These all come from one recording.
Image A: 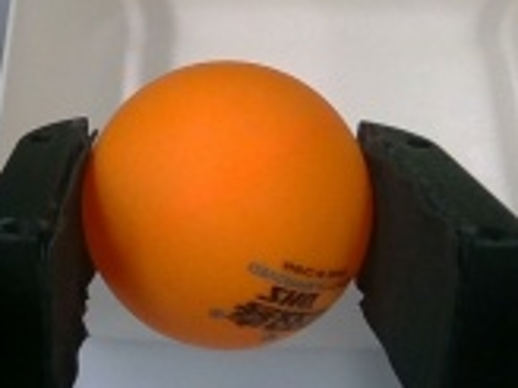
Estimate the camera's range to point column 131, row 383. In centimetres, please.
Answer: 28.8 cm.
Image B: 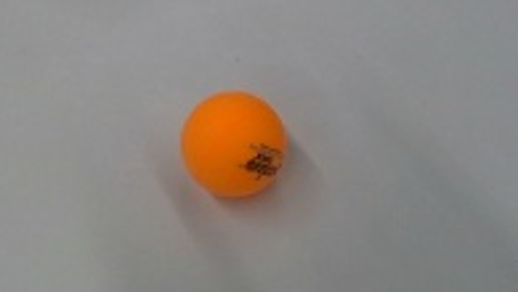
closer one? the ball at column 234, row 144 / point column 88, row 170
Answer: The ball at column 234, row 144.
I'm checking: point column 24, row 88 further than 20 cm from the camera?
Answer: Yes.
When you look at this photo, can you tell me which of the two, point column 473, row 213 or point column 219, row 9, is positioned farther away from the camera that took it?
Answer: Point column 219, row 9.
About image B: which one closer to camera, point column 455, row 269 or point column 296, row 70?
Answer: Point column 455, row 269.
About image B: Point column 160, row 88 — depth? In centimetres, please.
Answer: 26.3 cm.
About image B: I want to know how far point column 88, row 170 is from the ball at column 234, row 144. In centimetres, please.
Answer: 7.2 cm.
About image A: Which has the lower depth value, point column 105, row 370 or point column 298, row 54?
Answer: Point column 105, row 370.
